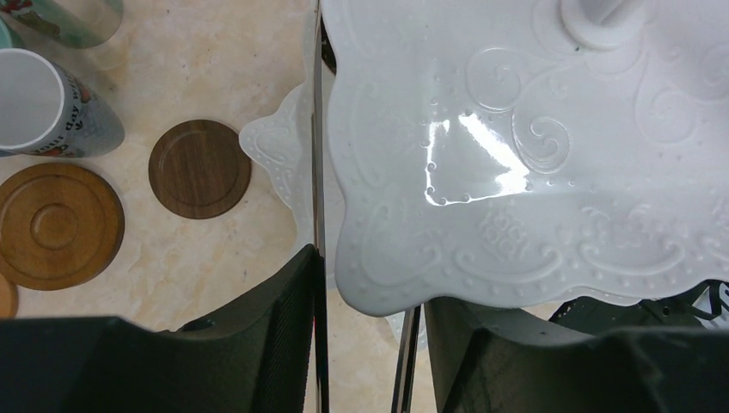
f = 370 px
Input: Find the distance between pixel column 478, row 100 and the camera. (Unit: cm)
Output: 9.2 centimetres
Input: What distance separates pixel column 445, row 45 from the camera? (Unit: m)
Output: 0.091 metres
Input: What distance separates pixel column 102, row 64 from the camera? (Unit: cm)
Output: 33.7 centimetres
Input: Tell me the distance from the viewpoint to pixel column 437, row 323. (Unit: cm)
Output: 11.4 centimetres
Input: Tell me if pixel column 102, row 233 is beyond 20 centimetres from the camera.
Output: yes
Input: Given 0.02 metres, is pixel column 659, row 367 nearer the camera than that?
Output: no
